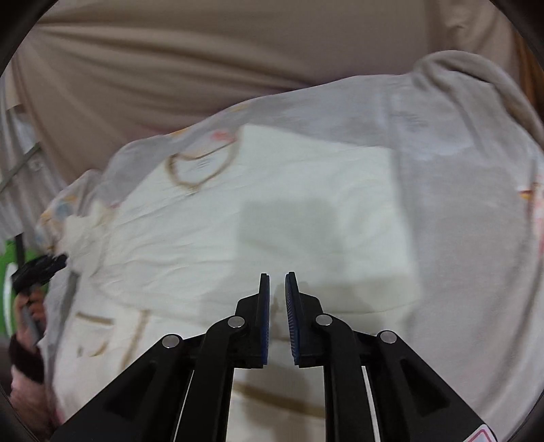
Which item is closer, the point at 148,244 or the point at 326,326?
the point at 326,326

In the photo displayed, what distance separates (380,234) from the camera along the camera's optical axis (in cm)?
17.8

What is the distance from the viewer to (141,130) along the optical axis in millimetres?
525

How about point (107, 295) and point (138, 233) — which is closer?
point (107, 295)

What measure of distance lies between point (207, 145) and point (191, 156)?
4.2cm

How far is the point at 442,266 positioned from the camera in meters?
0.14

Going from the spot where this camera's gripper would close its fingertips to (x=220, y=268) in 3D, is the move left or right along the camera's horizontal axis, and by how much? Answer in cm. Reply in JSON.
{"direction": "left", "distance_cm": 4.9}

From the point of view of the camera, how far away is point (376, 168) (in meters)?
0.22

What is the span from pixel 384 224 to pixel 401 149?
0.392 feet

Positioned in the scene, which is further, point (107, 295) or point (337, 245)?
point (107, 295)

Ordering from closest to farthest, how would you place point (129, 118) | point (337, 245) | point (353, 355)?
point (353, 355), point (337, 245), point (129, 118)

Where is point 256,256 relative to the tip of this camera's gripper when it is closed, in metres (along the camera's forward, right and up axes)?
(0.052, -0.015, 0.012)

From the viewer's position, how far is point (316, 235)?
0.18 metres

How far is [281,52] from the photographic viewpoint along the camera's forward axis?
332 millimetres

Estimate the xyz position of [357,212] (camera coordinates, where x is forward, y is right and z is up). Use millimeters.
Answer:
(190, 81, 15)

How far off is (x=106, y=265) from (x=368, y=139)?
0.45m

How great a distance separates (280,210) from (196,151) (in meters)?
0.28

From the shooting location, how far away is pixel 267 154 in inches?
10.63

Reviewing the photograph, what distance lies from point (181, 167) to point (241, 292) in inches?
11.91

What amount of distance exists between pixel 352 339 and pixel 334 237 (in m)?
0.11

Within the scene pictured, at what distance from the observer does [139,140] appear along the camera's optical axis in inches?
20.47

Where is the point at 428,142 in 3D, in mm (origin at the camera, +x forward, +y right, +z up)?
(212, 214, 117)

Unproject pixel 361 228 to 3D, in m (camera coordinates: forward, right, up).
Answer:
(0.182, 0.082, -0.001)

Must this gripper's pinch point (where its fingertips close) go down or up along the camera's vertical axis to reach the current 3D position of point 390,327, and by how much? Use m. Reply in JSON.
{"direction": "down", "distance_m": 0.040}

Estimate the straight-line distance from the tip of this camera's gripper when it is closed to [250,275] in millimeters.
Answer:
46

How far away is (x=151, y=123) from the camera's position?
50.0 cm

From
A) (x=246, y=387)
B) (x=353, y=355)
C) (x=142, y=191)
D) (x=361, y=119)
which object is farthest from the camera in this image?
(x=142, y=191)
